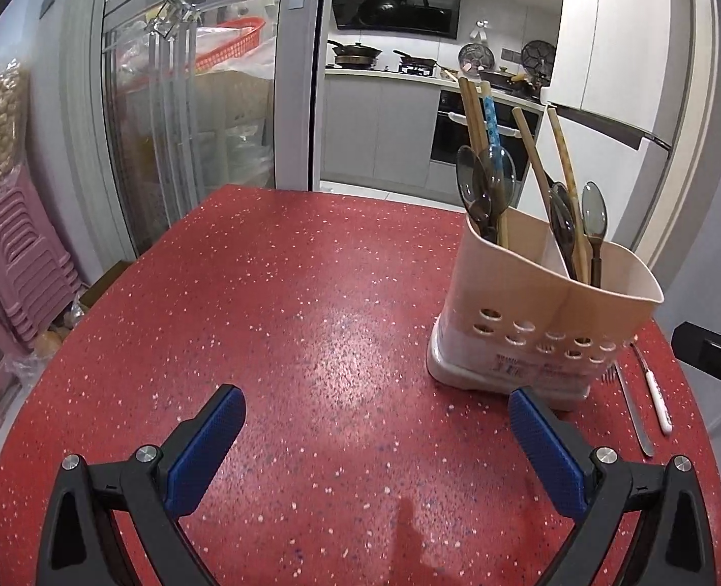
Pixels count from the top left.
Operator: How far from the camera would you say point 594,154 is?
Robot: 581 mm.
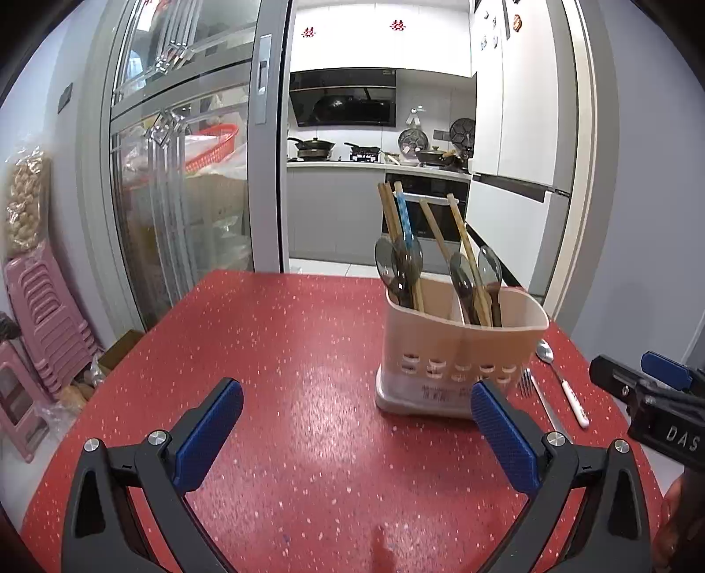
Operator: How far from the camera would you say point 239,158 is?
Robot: 608 mm.
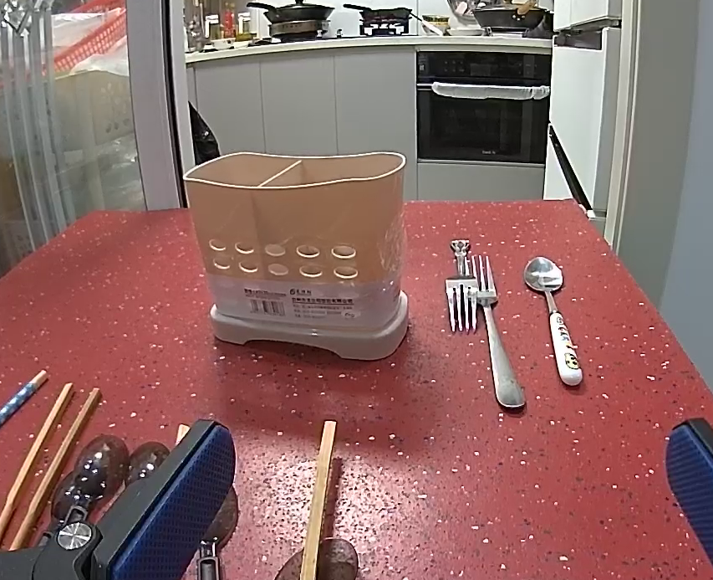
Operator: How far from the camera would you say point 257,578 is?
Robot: 212 mm.
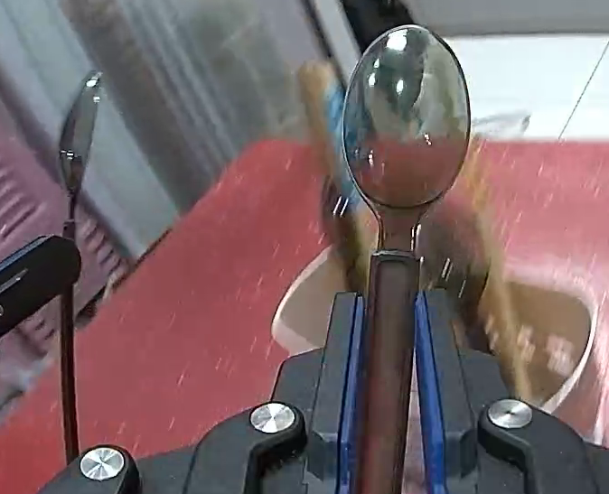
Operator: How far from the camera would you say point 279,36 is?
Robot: 642 mm.
